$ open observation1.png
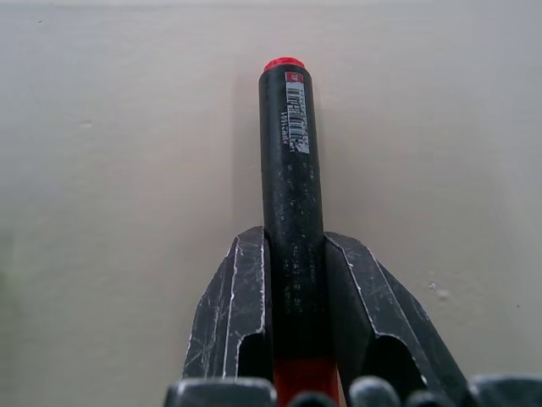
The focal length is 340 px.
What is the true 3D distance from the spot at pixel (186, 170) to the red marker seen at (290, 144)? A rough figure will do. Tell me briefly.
Close to 0.04m.
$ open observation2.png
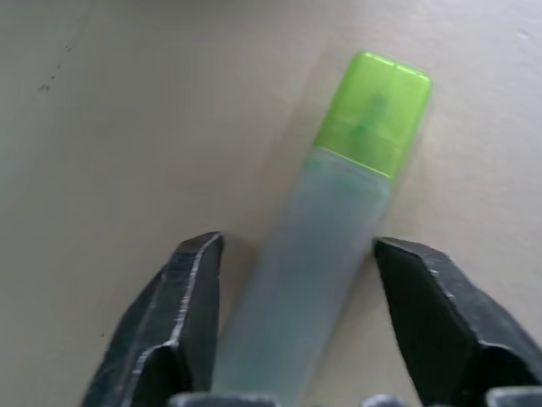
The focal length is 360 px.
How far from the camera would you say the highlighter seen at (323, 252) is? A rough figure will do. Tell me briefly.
Looks like 0.09m.
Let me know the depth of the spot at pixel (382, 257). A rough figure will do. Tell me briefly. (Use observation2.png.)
Depth: 0.10m.
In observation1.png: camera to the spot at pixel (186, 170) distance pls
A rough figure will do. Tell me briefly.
Roughly 0.12m from the viewpoint.
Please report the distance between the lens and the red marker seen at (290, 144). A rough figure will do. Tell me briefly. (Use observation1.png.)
Approximately 0.10m.
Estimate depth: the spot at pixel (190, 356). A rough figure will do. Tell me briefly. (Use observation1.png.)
Close to 0.06m.
